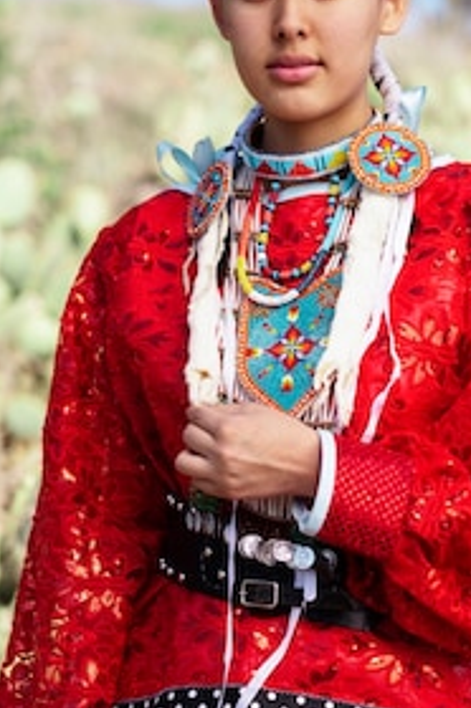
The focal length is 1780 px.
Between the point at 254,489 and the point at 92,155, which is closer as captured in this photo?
the point at 254,489

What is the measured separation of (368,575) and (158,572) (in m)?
0.23

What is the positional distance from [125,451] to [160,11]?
16750mm

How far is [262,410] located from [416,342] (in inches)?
6.8

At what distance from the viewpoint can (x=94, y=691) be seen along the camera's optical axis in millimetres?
1615

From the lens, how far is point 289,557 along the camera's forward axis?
147 centimetres

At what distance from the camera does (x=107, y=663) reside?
1625mm

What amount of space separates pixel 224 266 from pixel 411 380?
0.70ft

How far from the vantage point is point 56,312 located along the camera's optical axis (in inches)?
213

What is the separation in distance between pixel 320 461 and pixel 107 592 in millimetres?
323

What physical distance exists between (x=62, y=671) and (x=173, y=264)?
386mm

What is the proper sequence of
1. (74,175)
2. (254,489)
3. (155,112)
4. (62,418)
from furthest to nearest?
(155,112) → (74,175) → (62,418) → (254,489)

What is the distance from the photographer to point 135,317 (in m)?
1.64

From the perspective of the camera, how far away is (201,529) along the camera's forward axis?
156cm

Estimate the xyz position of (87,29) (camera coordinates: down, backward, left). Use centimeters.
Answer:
(-276, -1519, 125)

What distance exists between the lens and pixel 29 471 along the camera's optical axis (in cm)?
416

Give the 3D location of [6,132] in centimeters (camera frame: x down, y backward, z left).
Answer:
(-85, -691, 88)

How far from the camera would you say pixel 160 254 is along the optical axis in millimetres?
1673

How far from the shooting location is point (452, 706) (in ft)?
4.95

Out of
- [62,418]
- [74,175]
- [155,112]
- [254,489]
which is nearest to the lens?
[254,489]

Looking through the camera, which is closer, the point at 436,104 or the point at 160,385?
the point at 160,385

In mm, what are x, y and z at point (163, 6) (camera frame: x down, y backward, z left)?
(-3567, -18316, 738)

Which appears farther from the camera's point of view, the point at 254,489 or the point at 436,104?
the point at 436,104
